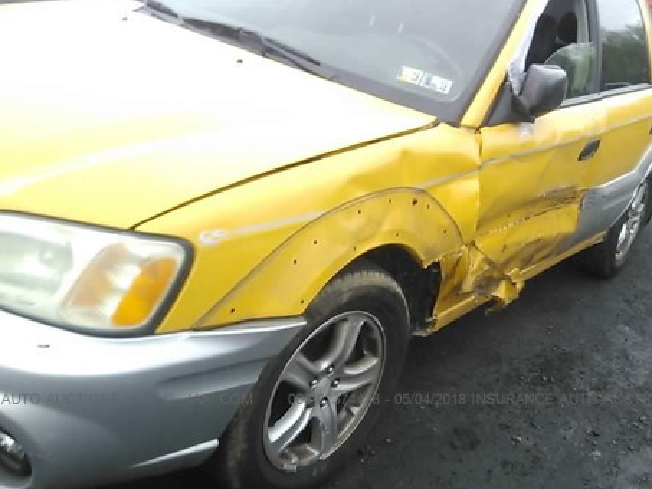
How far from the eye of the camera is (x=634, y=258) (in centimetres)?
548

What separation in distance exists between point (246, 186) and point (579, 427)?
201 cm

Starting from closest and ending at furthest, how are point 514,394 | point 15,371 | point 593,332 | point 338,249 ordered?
point 15,371 → point 338,249 → point 514,394 → point 593,332

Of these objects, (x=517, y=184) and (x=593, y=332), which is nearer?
(x=517, y=184)

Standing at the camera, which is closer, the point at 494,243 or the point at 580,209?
the point at 494,243

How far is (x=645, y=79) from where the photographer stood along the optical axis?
4.31 meters

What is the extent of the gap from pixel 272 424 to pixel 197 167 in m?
0.84

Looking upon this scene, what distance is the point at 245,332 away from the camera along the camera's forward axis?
207 centimetres

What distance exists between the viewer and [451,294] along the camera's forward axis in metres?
3.06

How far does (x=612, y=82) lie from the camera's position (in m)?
3.92

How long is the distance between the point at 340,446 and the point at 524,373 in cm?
134

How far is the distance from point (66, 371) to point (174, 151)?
0.68 meters

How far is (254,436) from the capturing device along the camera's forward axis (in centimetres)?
227

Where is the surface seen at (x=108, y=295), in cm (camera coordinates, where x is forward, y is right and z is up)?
(190, -52, -12)

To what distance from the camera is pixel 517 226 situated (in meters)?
3.31

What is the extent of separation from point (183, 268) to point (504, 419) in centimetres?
189

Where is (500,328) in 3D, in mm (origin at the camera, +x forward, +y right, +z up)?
(4095, 859, -416)

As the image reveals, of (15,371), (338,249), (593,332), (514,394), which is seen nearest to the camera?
(15,371)

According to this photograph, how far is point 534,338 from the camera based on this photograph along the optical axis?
13.4 ft

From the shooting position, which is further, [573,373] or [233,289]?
[573,373]

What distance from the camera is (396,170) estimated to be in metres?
2.50

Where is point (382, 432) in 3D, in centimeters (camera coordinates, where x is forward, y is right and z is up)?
(307, 21, -70)

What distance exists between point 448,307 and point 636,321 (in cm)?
188
